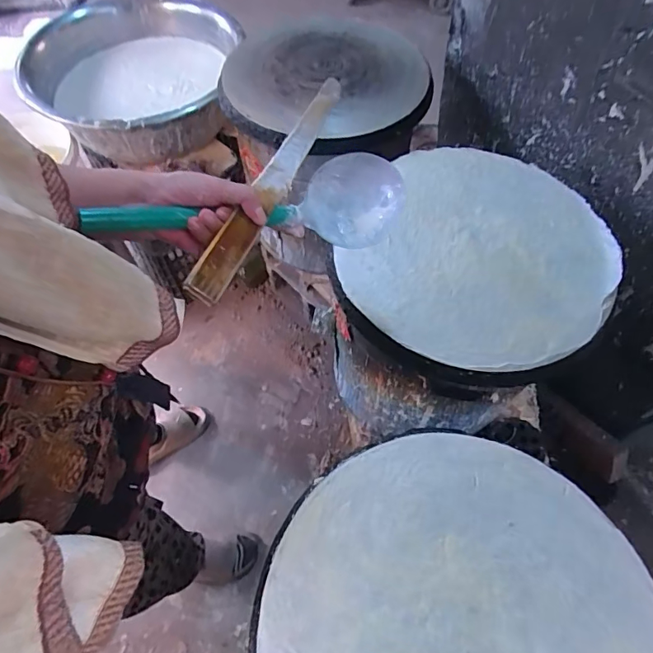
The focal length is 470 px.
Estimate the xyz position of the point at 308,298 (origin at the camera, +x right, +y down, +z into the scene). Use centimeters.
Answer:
(-5.5, -8.5, 144.0)

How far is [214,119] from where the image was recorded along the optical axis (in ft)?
3.638

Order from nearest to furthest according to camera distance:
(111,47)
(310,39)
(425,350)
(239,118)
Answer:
(425,350) < (239,118) < (310,39) < (111,47)

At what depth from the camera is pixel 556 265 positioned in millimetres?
637

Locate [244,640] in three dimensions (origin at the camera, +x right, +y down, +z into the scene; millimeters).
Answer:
(-210, 803, 1196)

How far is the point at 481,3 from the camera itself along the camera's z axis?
0.812 metres

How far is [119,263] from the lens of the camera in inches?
11.22

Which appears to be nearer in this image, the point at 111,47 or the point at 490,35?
the point at 490,35

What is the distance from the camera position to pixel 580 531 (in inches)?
18.78

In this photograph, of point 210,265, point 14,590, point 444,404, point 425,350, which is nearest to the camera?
point 14,590

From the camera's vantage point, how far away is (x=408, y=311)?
1.984 ft

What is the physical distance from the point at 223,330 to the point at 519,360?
123.9 cm

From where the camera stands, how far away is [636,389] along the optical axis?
1.091 meters

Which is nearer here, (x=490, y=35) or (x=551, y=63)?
(x=551, y=63)

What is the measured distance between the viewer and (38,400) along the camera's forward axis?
0.262 meters

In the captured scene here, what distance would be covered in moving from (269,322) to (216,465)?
51.1 cm

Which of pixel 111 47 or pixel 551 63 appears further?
pixel 111 47

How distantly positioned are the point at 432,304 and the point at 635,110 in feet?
1.454

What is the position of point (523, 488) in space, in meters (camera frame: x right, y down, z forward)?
(0.209, 0.173, 0.498)

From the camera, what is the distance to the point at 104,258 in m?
0.269

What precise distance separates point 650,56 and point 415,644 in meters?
0.776

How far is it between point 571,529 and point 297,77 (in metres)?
0.837

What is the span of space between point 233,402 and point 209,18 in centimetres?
106.0
